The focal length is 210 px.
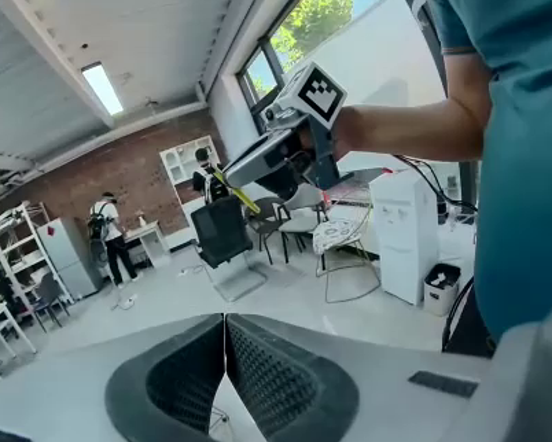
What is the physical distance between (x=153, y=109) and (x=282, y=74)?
2866 mm

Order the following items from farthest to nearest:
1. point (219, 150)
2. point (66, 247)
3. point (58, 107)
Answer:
point (219, 150)
point (66, 247)
point (58, 107)

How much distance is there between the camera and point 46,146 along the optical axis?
2278 mm

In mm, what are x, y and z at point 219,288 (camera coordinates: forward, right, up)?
(2474, -688, -867)

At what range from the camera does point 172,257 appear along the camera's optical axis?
12.904 feet

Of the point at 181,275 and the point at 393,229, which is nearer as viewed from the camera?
the point at 393,229

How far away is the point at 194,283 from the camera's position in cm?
273.6

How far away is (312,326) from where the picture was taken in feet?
5.44

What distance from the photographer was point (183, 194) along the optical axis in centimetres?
410.7

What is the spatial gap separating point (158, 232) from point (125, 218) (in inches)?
33.40

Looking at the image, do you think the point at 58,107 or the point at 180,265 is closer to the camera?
the point at 58,107

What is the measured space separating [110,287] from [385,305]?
14.108ft

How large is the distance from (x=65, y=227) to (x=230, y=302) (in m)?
3.38

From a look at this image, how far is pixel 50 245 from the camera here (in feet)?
7.70

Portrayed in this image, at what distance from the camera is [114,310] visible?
90.26 inches

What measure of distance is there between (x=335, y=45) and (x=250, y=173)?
2375 mm

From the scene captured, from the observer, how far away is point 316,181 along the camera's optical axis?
0.31 meters

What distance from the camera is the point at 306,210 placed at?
9.756ft

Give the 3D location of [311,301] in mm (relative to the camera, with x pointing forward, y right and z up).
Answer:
(1938, 346, -751)

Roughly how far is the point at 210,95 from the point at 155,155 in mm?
1751

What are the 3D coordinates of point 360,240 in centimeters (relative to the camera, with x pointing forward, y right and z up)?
(235.9, 95.3, -22.4)

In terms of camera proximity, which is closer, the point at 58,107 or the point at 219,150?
the point at 58,107

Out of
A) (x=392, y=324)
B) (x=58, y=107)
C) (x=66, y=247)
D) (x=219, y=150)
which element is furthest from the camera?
(x=219, y=150)
